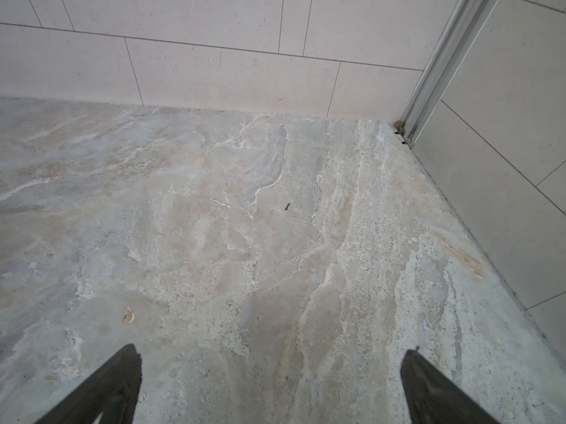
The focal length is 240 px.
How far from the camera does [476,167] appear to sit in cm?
32.4

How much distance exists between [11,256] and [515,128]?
51.5 centimetres

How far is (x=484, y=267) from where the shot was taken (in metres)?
0.24

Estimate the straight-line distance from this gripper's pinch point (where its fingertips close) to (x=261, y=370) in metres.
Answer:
0.08

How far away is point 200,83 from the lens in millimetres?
364

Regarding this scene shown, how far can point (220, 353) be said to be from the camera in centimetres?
16.4

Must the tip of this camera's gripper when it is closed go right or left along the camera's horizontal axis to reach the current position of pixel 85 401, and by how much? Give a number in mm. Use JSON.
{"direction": "left", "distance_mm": 52}

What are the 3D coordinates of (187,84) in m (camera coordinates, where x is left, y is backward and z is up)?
(0.143, -0.363, 0.177)

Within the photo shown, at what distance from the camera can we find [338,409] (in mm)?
150

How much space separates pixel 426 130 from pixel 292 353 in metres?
0.40

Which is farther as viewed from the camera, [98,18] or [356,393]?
[98,18]

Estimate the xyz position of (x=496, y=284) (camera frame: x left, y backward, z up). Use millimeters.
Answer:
(-203, -225, -65)

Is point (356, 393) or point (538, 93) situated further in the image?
point (538, 93)

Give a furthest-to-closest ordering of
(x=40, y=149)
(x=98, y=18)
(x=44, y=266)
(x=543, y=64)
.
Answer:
(x=98, y=18) → (x=40, y=149) → (x=543, y=64) → (x=44, y=266)

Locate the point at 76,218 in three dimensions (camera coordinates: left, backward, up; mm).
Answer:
(196, -225, -6)

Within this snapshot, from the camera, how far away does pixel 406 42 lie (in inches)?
14.19

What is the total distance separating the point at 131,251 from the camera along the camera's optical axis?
0.682 ft

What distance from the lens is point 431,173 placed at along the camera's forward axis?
0.40 meters

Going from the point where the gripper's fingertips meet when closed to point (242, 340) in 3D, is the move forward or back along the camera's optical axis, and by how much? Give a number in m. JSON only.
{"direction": "forward", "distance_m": 0.079}

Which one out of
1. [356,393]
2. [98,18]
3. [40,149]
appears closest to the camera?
[356,393]

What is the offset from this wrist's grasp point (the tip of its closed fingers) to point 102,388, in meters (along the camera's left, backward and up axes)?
(0.050, 0.026, 0.007)

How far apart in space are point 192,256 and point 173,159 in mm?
137

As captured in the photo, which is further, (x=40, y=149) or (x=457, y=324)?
(x=40, y=149)

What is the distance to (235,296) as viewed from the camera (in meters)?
0.19

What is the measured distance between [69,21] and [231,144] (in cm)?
24.0

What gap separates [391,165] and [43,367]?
38.8cm

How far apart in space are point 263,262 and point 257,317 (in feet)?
0.15
